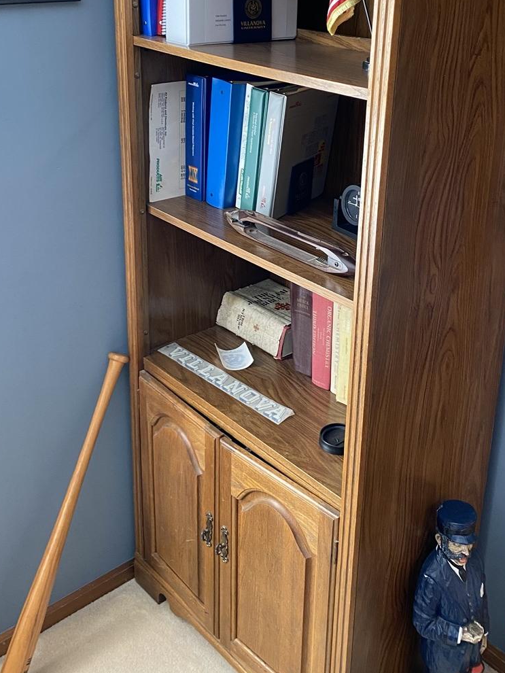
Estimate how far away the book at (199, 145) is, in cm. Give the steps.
Edge pixels: (198, 75), (194, 199)
Actual size ≈ 27.1 cm
Apparent size = sqrt((198 - 194)^2 + (199 - 75)^2) = 124 px
Focal length ≈ 800 px
Depth = focal length * actual size / apparent size = 800 * 27.1 / 124 = 174.8 cm
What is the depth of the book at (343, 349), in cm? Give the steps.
Edge pixels: (344, 306), (340, 403)
Actual size ≈ 20.0 cm
Apparent size = sqrt((344 - 340)^2 + (403 - 306)^2) = 97 px
Depth = focal length * actual size / apparent size = 800 * 20.0 / 97 = 164.9 cm
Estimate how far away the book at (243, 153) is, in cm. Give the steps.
Edge pixels: (248, 83), (237, 208)
Actual size ≈ 26.1 cm
Apparent size = sqrt((248 - 237)^2 + (208 - 83)^2) = 125 px
Depth = focal length * actual size / apparent size = 800 * 26.1 / 125 = 167.0 cm
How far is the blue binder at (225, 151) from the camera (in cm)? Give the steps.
Edge pixels: (228, 79), (219, 209)
Actual size ≈ 27.3 cm
Apparent size = sqrt((228 - 219)^2 + (209 - 79)^2) = 130 px
Depth = focal length * actual size / apparent size = 800 * 27.3 / 130 = 168.0 cm
